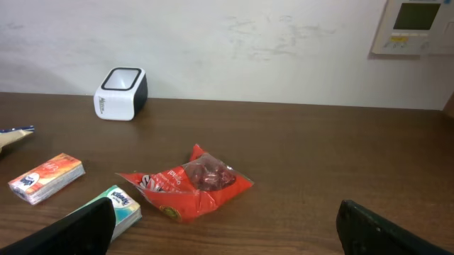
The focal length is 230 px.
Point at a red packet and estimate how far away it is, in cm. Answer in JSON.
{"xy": [191, 185], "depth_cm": 30.6}
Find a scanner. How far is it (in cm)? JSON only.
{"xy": [121, 93], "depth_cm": 50.2}
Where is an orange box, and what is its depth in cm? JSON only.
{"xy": [46, 176], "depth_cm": 31.6}
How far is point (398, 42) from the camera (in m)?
0.576
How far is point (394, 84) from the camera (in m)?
0.632
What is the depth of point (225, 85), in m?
0.637
